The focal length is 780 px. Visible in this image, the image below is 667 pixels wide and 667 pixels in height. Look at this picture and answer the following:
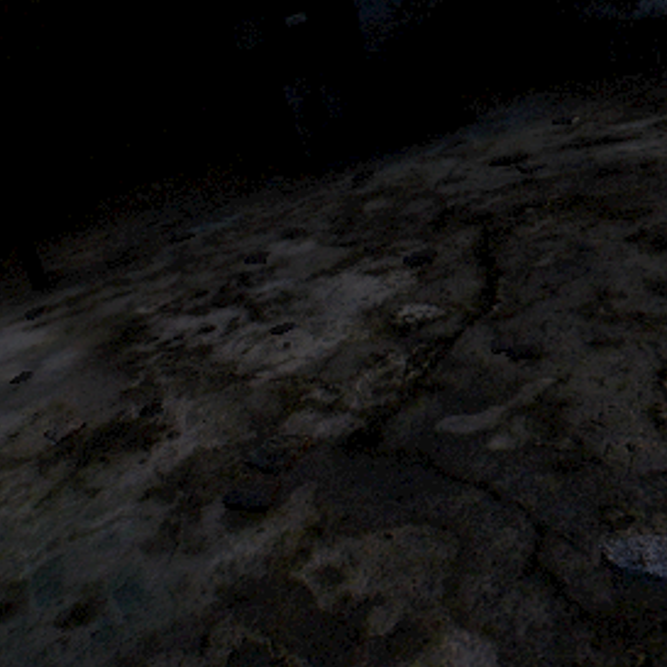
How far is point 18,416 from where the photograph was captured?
10.9 ft

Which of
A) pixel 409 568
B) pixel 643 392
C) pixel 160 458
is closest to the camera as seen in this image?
pixel 409 568

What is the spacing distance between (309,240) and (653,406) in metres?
2.62

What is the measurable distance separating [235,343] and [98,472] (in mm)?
977

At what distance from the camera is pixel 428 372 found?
9.23 ft

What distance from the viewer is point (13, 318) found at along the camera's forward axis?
4793 mm

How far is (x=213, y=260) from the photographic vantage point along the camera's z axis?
4799 mm

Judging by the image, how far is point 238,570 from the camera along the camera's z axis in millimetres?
2075

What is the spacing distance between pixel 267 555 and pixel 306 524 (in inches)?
5.8

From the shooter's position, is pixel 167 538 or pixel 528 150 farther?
pixel 528 150

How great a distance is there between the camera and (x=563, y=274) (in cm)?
329

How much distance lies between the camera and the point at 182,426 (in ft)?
9.45

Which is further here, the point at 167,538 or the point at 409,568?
the point at 167,538

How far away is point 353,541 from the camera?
2089 millimetres

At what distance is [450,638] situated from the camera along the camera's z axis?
1.74m

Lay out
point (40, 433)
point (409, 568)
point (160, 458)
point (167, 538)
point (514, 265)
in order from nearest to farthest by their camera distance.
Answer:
1. point (409, 568)
2. point (167, 538)
3. point (160, 458)
4. point (40, 433)
5. point (514, 265)

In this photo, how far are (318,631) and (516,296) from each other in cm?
175

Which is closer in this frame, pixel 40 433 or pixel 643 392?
pixel 643 392

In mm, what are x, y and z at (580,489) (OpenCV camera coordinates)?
(572, 371, 2091)

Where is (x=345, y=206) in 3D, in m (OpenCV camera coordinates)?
(0.04, -0.84, 5.13)

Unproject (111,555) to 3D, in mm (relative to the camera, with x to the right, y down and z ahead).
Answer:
(-658, 643, 2249)

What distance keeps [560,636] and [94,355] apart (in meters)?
2.70

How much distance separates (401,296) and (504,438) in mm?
1237
